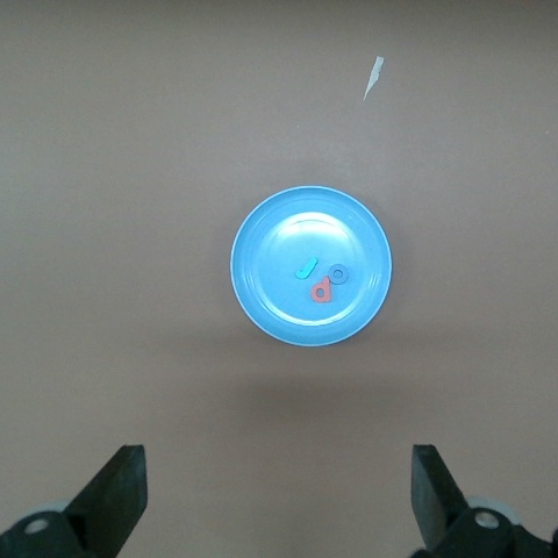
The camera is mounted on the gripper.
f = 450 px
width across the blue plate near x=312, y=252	7.8in
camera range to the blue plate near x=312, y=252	22.5in
